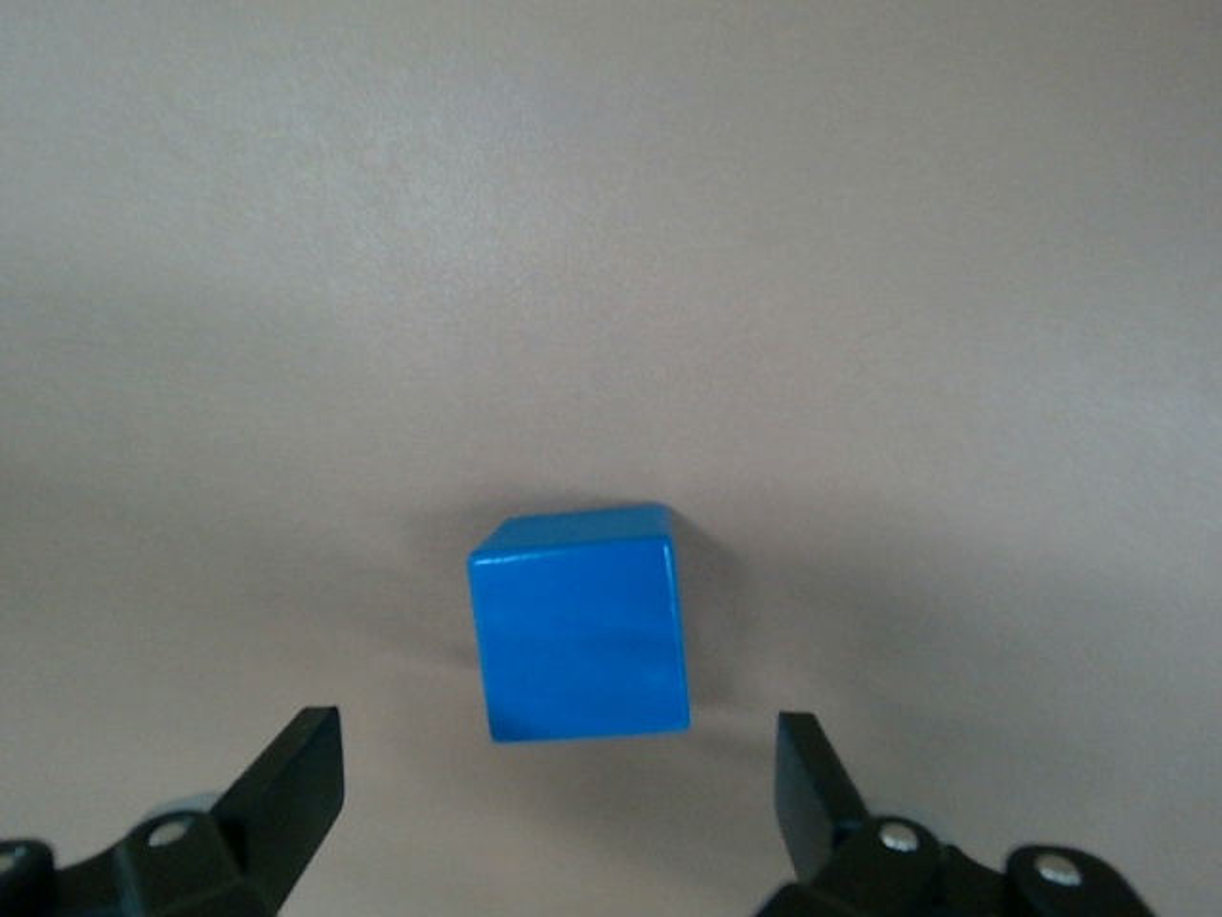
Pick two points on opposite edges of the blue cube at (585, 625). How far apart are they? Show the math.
True size ≈ 5.0 cm
Edges: (476, 636), (681, 616)
Size in the image = √((681 − 476)² + (636 − 616)²) = 206 px
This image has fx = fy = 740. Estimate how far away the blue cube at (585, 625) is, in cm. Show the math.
Distance from the camera = focal length × true size ÷ size in the image = 740 × 5.0 ÷ 206 = 18.0 cm
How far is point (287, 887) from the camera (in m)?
0.125
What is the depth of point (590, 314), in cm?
21.8
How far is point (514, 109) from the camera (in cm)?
21.2
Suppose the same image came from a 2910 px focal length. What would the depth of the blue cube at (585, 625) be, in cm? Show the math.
Distance from the camera = focal length × true size ÷ size in the image = 2910 × 5.0 ÷ 206 = 70.6 cm
